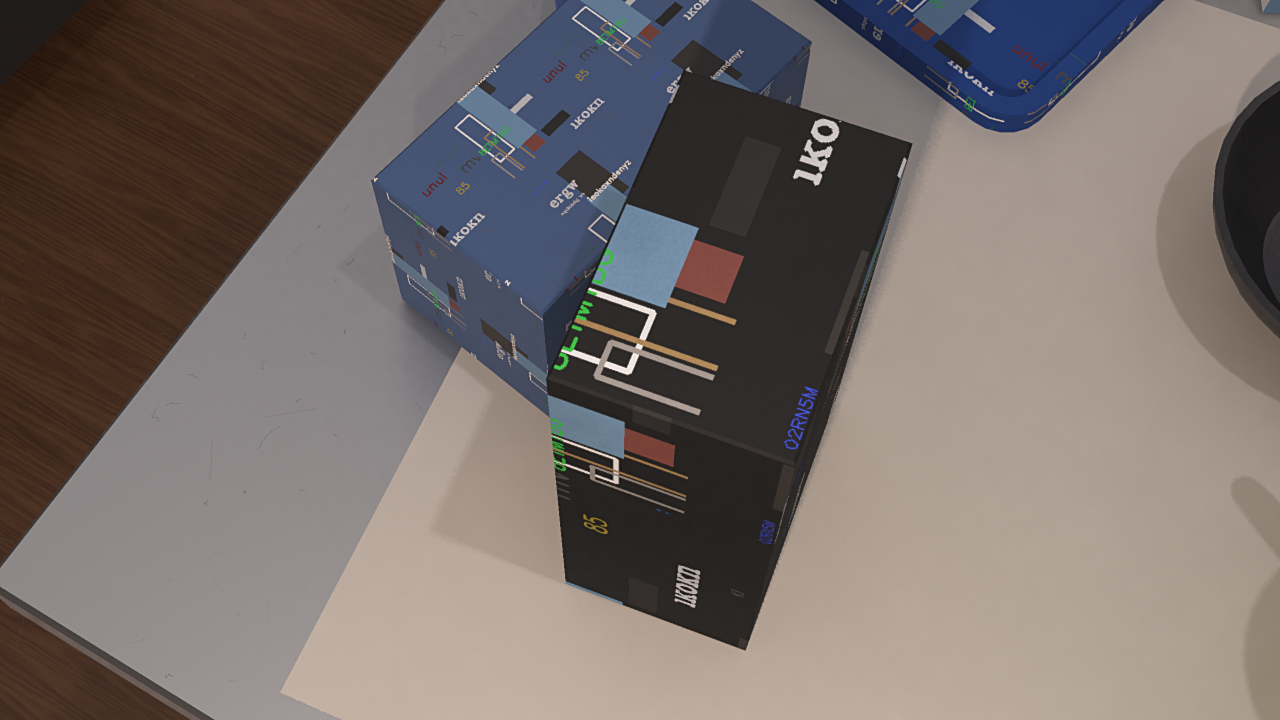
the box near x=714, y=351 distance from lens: 14.8 inches.
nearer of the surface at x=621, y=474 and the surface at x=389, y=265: The surface at x=621, y=474.
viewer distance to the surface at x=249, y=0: 64.6 inches.
